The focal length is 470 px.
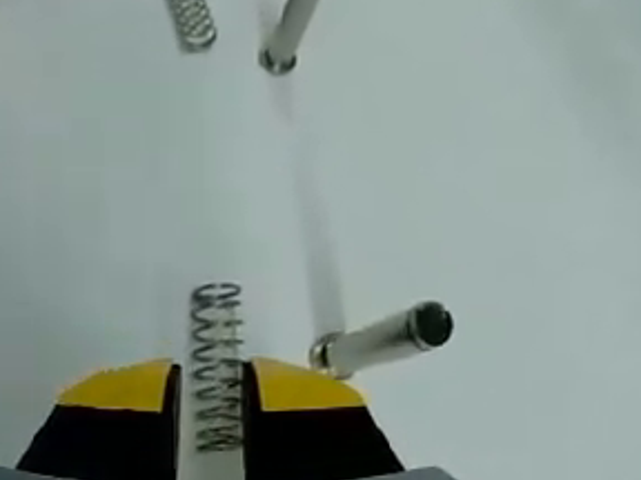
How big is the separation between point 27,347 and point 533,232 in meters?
0.214

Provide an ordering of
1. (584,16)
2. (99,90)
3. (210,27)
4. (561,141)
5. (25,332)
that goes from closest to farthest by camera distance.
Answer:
(25,332) < (99,90) < (210,27) < (561,141) < (584,16)

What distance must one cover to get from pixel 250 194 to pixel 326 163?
0.116 feet

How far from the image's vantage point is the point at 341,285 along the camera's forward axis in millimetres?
165

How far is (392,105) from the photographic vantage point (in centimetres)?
21.0

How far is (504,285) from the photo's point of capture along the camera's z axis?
0.638ft

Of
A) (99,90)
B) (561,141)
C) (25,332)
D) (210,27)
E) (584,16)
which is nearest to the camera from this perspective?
(25,332)

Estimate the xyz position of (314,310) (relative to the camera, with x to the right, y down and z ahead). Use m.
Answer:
(-0.001, 0.023, 0.158)

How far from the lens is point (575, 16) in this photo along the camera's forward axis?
35.9 centimetres

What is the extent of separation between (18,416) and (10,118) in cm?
10.6

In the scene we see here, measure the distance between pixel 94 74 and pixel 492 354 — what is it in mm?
194

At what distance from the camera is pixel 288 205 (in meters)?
0.169

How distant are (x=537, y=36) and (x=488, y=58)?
0.276ft

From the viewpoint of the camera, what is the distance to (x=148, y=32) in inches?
6.94

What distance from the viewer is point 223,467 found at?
0.128m

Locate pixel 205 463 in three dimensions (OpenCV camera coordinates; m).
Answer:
(-0.029, 0.068, 0.127)

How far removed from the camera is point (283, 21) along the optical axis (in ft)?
0.569

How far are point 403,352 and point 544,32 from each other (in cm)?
31.0

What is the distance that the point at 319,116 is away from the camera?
0.626 feet

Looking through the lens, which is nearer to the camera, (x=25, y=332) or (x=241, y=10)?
(x=25, y=332)

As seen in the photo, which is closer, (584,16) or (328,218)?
(328,218)

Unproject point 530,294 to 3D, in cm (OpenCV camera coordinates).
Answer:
(9.7, 2.7, 19.9)
